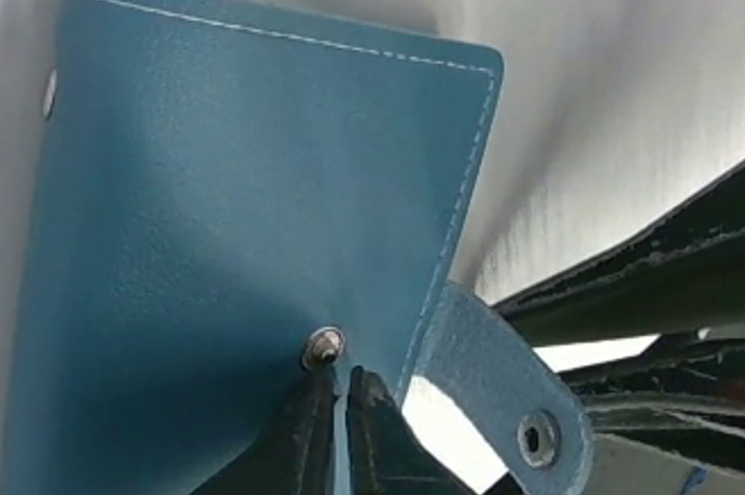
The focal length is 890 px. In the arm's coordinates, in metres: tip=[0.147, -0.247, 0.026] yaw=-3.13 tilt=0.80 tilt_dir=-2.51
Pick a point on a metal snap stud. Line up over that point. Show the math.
Metal snap stud: at (321, 344)
Going straight down, the gripper lands at: (277, 355)
Offset right in the picture ~ -0.001 m
Offset up in the picture ~ 0.009 m
Picture right, in the arm's axes = (cos(yaw), sin(yaw)) = (cos(-3.13), sin(-3.13)) = (-1.000, -0.012)
Picture up, in the arm's axes = (-sin(yaw), cos(yaw)) = (0.012, -1.000)
Move = offset right * picture right + offset up * picture up = -0.001 * (-1.000, -0.012) + 0.009 * (0.012, -1.000) = (0.001, -0.009) m
Target = tip + move = (0.147, -0.247) + (0.001, -0.009) = (0.148, -0.256) m
Length of the move = sqrt(0.001**2 + (-0.009)**2) = 0.009 m
Lined up before moving (within 0.02 m)? 0.009 < 0.02, so yes
